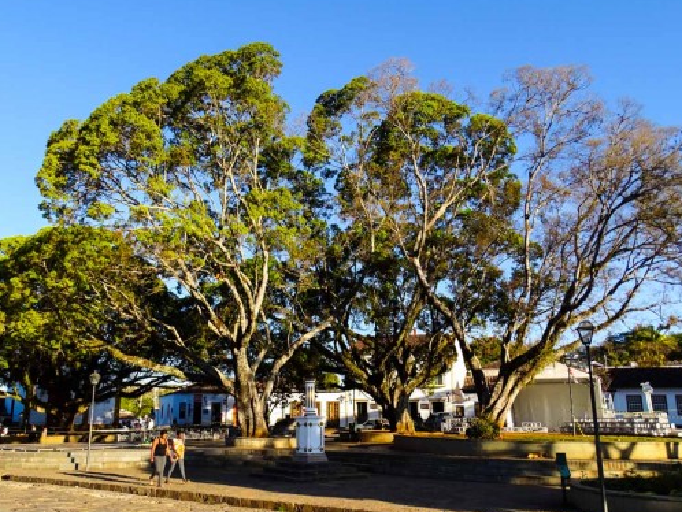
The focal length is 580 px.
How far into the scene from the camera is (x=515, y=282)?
22.4 metres

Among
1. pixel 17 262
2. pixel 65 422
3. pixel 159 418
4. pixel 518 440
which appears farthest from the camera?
pixel 159 418

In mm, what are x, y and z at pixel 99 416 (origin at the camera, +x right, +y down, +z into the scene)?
(-21477, 14292, 50661)

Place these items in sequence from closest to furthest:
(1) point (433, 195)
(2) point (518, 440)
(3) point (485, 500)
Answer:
1. (3) point (485, 500)
2. (2) point (518, 440)
3. (1) point (433, 195)

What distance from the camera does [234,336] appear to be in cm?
2322

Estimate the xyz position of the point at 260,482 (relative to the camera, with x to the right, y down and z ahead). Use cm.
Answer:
(-217, 613, 1552)

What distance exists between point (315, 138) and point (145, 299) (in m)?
11.3

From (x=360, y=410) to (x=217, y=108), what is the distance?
31541 millimetres

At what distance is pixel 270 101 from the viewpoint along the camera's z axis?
2259 centimetres

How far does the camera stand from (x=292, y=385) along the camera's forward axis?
108ft

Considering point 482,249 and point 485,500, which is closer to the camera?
point 485,500

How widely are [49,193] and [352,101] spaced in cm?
1181

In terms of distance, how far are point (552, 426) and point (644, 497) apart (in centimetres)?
1771

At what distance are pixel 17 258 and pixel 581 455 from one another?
26.0m

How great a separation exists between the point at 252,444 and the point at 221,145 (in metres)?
11.6

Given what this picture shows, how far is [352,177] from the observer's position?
23.1m

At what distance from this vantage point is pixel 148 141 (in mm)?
20577

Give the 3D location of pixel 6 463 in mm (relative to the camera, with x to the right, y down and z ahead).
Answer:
(-11531, 7143, 19505)

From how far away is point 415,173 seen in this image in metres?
21.3

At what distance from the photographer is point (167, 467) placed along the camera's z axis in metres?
18.7

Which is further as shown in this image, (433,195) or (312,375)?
(312,375)

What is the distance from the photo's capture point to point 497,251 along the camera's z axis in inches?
947

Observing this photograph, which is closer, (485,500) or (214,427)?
(485,500)
